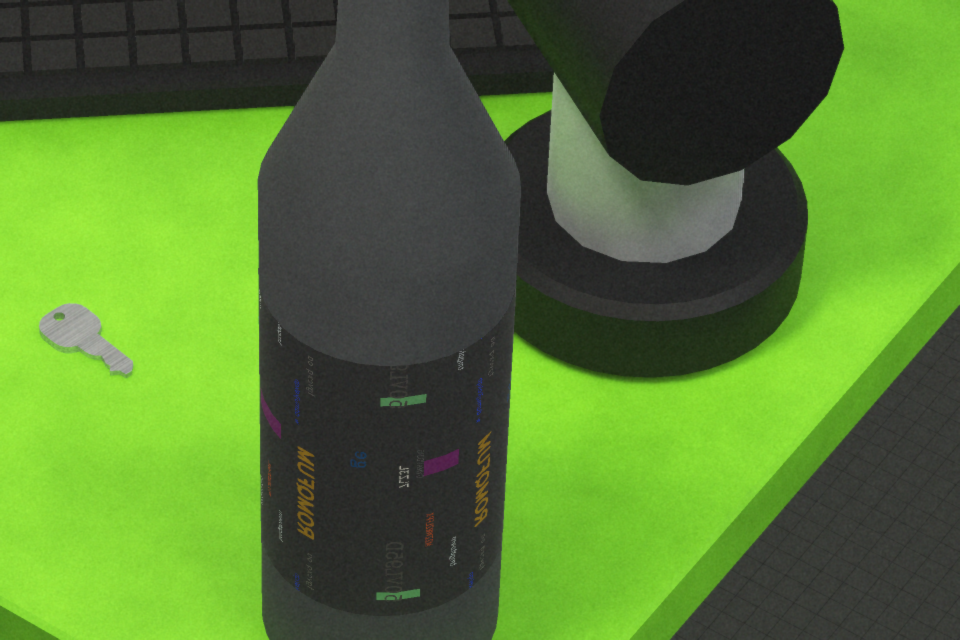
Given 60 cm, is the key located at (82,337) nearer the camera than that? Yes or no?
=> No.
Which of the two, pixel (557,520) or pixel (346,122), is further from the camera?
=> Pixel (557,520).
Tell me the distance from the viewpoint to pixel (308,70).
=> 145 cm.
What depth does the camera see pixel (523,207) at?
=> 137 cm.
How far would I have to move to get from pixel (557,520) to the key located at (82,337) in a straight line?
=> 18 cm.
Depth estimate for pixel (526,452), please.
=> 134 cm.
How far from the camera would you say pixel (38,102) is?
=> 144 cm.
